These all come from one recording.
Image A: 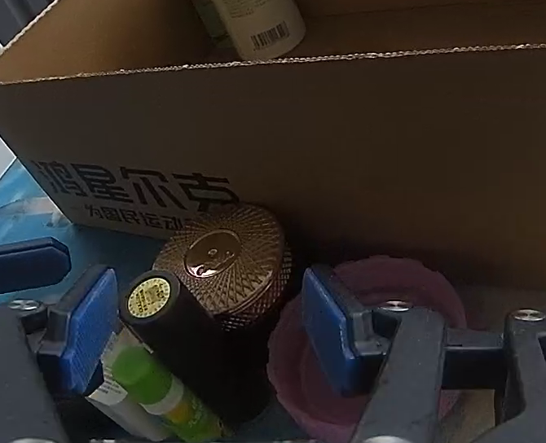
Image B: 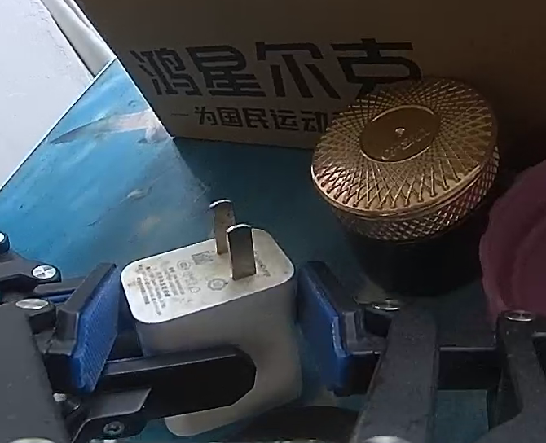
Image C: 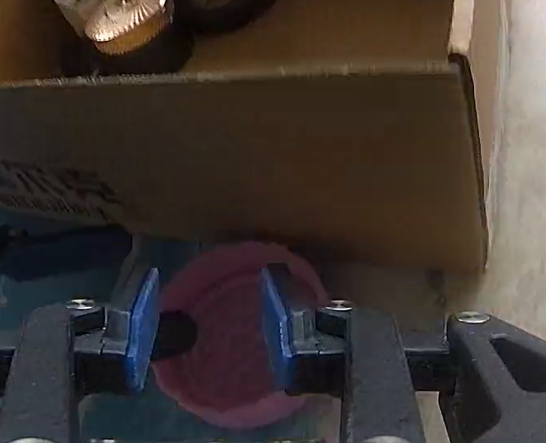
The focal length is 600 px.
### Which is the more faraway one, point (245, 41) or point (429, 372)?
point (245, 41)

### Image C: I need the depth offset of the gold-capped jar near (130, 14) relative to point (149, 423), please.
9.5 cm

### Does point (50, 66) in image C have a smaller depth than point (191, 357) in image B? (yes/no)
no

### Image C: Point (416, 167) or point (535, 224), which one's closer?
point (416, 167)

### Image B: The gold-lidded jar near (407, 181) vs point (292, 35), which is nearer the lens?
the gold-lidded jar near (407, 181)

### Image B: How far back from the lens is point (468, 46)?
16.8 cm

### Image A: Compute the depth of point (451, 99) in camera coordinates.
16.2 cm

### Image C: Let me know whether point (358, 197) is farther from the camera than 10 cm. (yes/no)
yes

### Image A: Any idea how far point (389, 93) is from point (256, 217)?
8.7 cm

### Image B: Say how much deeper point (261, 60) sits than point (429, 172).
6.4 cm

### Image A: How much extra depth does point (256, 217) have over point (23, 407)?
17.1 cm

